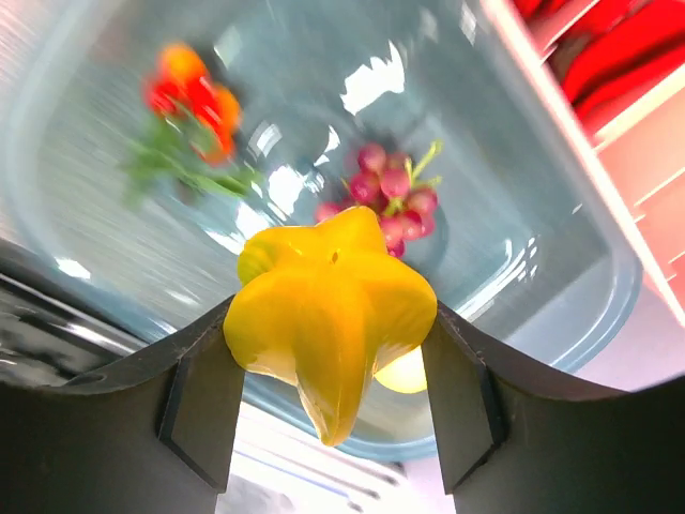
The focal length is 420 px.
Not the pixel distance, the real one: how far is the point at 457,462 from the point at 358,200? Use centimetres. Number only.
19.5
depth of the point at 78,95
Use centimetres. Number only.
25.5
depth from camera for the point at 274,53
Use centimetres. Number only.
25.5
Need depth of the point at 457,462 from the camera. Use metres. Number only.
0.102
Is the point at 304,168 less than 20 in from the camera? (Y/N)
Y
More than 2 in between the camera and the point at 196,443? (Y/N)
Y
